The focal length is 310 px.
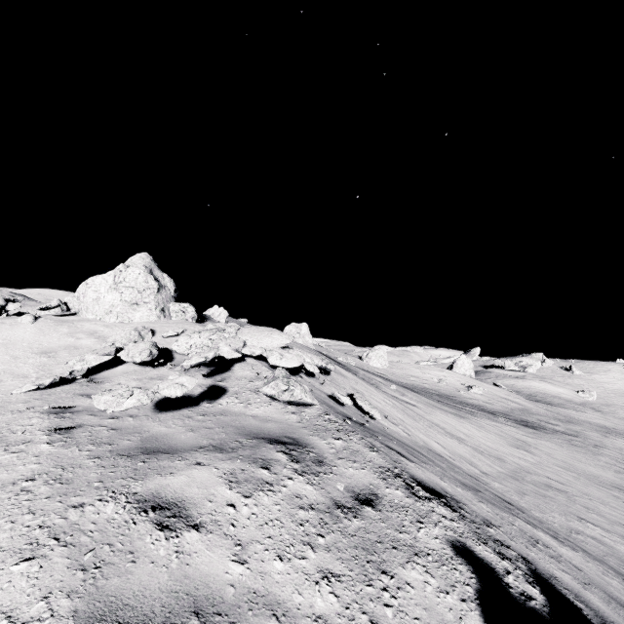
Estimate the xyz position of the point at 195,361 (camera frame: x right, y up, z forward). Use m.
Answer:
(-2.04, -0.86, 5.46)

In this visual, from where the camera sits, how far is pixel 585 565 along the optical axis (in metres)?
5.39

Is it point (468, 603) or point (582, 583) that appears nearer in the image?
point (468, 603)

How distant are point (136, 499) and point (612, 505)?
16977 mm

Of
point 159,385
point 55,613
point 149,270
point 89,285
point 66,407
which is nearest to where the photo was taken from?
point 55,613

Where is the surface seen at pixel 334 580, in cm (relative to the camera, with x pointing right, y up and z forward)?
(21, -242, 281)

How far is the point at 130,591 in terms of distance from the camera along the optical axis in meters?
2.17

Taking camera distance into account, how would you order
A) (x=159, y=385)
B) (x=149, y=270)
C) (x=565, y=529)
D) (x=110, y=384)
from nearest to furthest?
(x=159, y=385)
(x=110, y=384)
(x=565, y=529)
(x=149, y=270)

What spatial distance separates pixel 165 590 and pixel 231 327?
22.8 feet

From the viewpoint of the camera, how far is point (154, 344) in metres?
7.17

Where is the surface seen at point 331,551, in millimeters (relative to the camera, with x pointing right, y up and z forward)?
(187, -2359, 3074)

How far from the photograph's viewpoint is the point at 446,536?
12.3ft

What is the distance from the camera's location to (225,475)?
3553 millimetres

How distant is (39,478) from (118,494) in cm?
87

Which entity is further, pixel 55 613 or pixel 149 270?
pixel 149 270

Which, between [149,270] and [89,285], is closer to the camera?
[89,285]

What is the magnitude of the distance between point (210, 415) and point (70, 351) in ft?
17.0

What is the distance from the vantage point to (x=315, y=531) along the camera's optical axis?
3.23 meters

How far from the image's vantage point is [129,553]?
8.07 feet

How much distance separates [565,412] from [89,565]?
68.1 metres

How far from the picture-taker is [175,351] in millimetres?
8023

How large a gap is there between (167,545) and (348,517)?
1.91 metres

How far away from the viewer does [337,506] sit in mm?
3654
